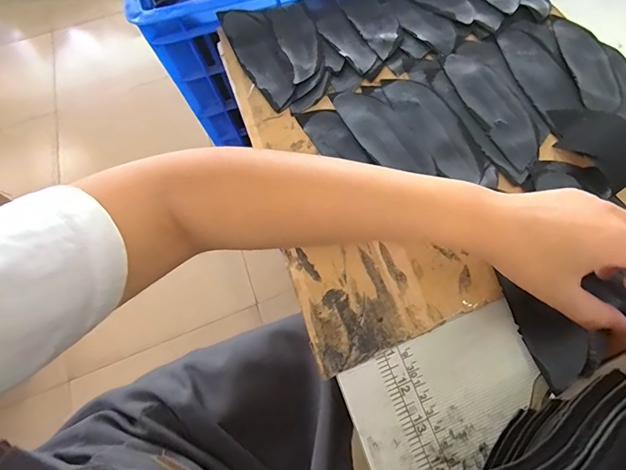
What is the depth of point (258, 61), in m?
0.413
